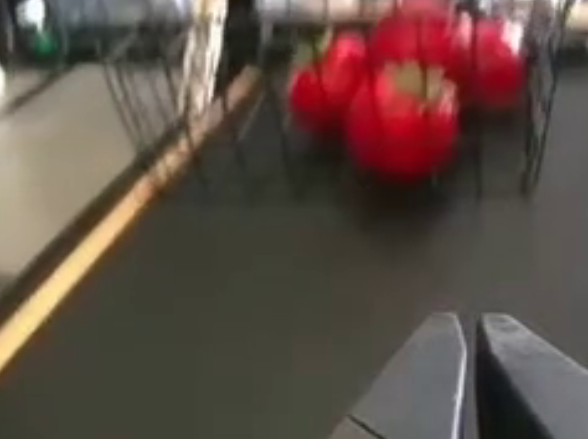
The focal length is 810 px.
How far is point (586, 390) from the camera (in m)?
0.081
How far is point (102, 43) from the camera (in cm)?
80.1
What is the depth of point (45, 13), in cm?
79.3
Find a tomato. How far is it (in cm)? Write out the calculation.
Pixel: (403, 117)
Edge pixels: (401, 65), (401, 179)
Span in the image = 179 - 65 = 114 px
True span ≈ 7.4 cm
Distance from the camera = focal length * true span / span in the image = 810 * 7.4 / 114 = 52.6 cm
